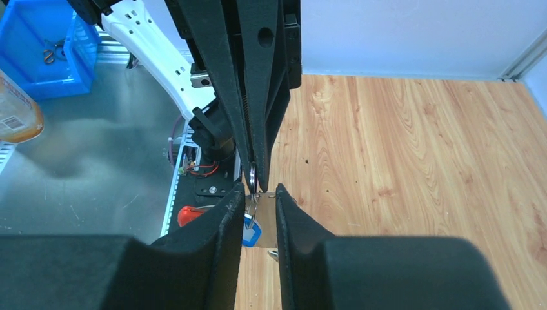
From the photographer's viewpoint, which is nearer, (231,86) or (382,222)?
(231,86)

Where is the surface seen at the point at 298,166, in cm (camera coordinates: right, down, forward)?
(5.6, 2.7, 56.6)

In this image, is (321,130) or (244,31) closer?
(244,31)

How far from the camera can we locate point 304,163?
0.570 m

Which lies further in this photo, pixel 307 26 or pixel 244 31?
pixel 307 26

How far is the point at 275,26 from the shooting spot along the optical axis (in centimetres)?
13.3

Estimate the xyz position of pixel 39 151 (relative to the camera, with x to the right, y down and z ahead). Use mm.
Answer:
(-476, -4, 565)

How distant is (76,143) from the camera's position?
578 millimetres

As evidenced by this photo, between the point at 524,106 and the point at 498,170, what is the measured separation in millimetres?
229

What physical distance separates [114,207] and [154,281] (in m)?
0.544

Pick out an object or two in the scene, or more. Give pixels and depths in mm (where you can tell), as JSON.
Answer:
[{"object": "blue key", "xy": [251, 233]}, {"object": "blue bin", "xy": [45, 52], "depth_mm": 691}, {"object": "ring", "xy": [251, 196]}]

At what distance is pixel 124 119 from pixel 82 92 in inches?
5.02

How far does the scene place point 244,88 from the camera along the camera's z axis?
0.482ft

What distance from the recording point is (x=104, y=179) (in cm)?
53.7

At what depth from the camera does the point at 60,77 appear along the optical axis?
2.186ft

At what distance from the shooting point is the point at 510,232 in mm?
507

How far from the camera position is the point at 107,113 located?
2.039 feet

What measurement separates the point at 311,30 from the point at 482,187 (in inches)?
19.93
